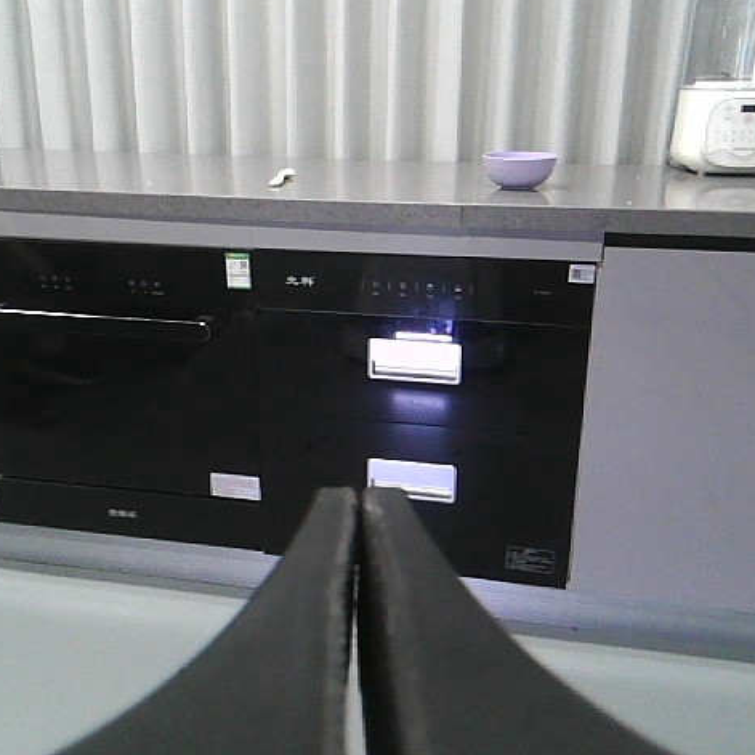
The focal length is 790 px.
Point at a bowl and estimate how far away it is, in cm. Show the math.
Location: (516, 170)
Opposite edges: (486, 169), (552, 169)
Span in pixels = 552 - 486 = 66 px
Real span ≈ 11.2 cm
Distance = focal length * real span / span in pixels = 790 * 11.2 / 66 = 134.1 cm
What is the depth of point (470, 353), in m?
1.341
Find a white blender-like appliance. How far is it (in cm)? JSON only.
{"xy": [731, 130], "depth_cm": 153.7}
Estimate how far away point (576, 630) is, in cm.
151.3
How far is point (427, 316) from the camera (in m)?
1.330
